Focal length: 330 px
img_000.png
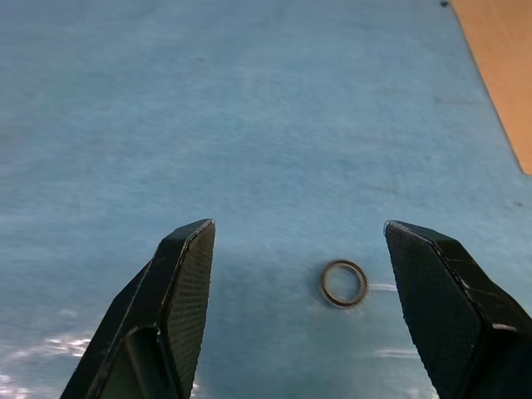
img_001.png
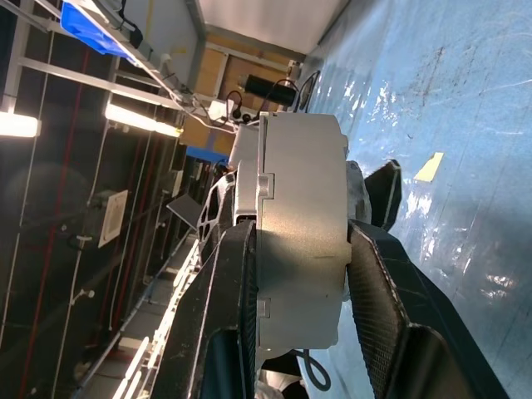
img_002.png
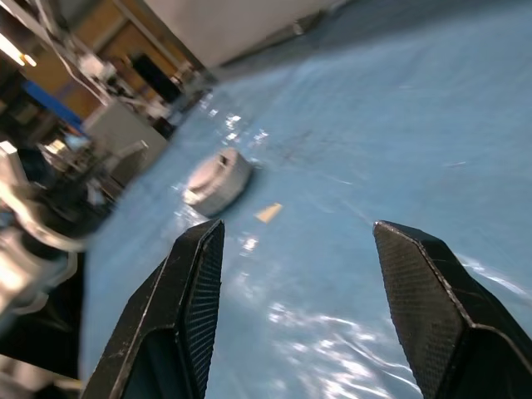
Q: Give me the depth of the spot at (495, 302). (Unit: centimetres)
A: 6.3 cm
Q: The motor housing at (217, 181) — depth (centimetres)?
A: 38.7 cm
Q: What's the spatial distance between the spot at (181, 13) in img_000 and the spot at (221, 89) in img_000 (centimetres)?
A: 8.2 cm
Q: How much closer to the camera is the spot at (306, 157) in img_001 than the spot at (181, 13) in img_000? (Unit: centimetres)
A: 13.2 cm
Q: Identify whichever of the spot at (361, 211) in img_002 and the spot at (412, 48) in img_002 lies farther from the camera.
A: the spot at (412, 48) in img_002
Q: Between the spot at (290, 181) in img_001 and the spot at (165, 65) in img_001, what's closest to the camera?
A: the spot at (290, 181) in img_001
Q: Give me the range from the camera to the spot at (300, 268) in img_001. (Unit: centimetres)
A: 9.0 cm
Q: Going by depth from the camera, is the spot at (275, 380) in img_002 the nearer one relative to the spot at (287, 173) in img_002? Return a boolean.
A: true
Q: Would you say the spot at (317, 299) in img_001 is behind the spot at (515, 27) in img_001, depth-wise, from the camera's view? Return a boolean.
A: false
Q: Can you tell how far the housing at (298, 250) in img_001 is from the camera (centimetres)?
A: 9.0 cm
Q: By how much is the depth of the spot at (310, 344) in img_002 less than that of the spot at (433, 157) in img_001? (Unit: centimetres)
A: 5.5 cm
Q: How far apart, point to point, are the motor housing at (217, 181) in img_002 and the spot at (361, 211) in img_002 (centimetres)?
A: 18.9 cm
